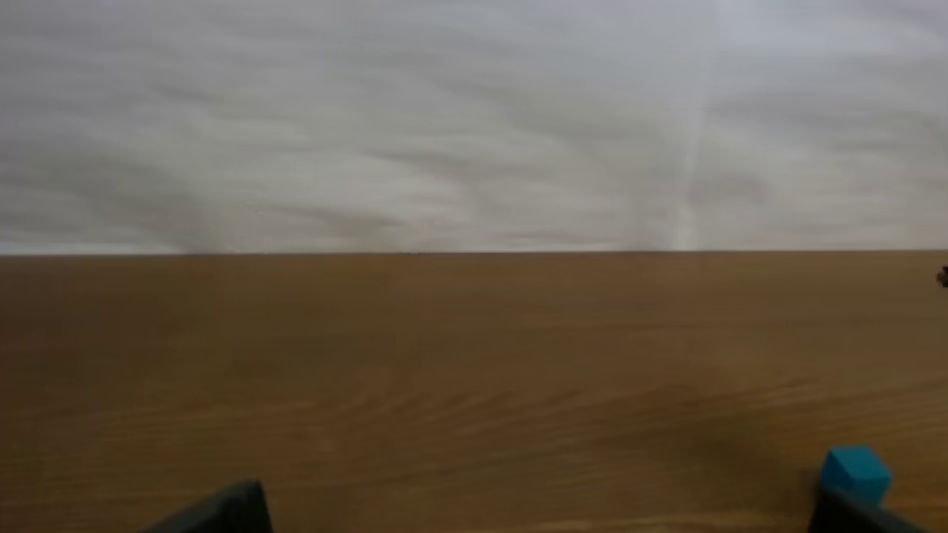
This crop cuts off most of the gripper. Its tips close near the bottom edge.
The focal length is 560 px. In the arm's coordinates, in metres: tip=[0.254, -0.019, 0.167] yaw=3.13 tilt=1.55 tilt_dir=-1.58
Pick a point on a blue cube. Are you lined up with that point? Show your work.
Blue cube: pixel (855, 475)
Where the gripper would land if lowered straight down: below the image
Error right in the image ≈ 0.184 m
Error up in the image ≈ 0.185 m
Image right, in the arm's axes = (cos(yaw), sin(yaw)) = (cos(3.13), sin(3.13)) = (-1.000, 0.012)
Image up, in the arm's axes = (-sin(yaw), cos(yaw)) = (-0.012, -1.000)
Move = error right × image right + error up × image up = 0.184 × (-1.000, 0.012) + 0.185 × (-0.012, -1.000) = (-0.186, -0.183) m
Goal = tip + move = (0.254, -0.019) + (-0.186, -0.183) = (0.068, -0.202) m
Distance to move = √((-0.186)² + (-0.183)²) = 0.261 m
Lined up (within 0.02 m)? 0.261 ≥ 0.02, so no
